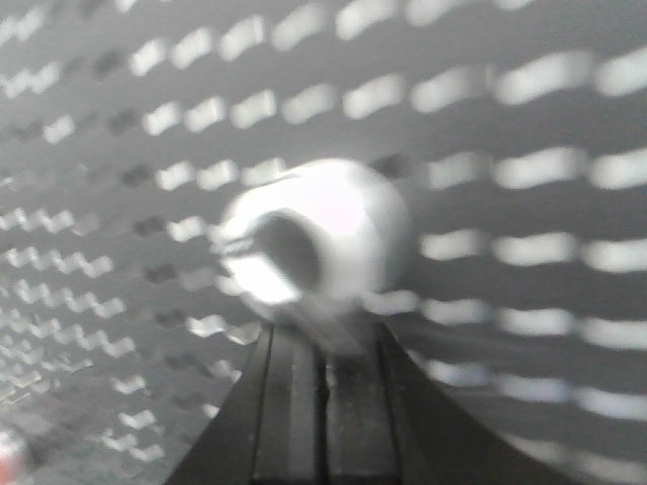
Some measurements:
Q: please estimate depth for pixel (525, 354)
(in m)
A: 0.116
Q: Where along the depth axis is pixel (340, 376), counting from the camera? (in m)
A: 0.088
Q: What's the distance to pixel (123, 301) from the camera position? (in m)
A: 0.174
Q: Would pixel (277, 294) be more than 0.043 m from the camera in this shot? Return a boolean.
A: true
Q: Please tell me whether pixel (460, 439) or pixel (308, 26) is farther from the camera.
A: pixel (308, 26)
Q: So how far away from us is pixel (467, 224) in this picture? (in m)
A: 0.113
Q: Straight-line distance, pixel (340, 376) to pixel (308, 26)? (in m)
A: 0.077
